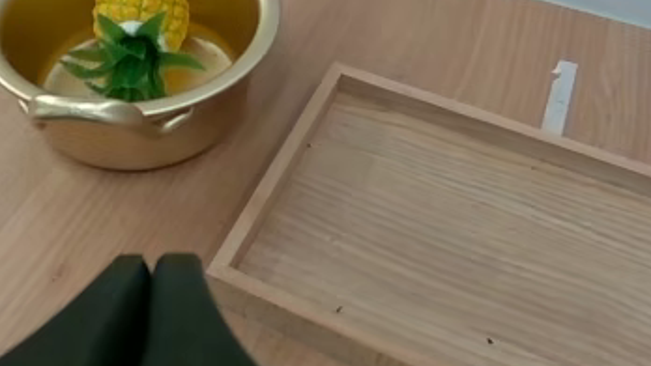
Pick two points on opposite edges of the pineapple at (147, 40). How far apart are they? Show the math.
Real span ≈ 7.0 cm
Edge pixels: (94, 12), (201, 69)
Apparent span = √((201 - 94)² + (69 - 12)²) = 121 px
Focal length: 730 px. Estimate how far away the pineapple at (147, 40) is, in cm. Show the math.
Distance = focal length · real span / apparent span = 730 · 7.0 / 121 = 42.2 cm
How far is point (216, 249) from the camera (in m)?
0.372
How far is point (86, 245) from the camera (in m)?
0.374
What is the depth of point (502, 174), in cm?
39.2
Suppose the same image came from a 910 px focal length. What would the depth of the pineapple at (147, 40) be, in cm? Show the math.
Distance = focal length · real span / apparent span = 910 · 7.0 / 121 = 52.6 cm
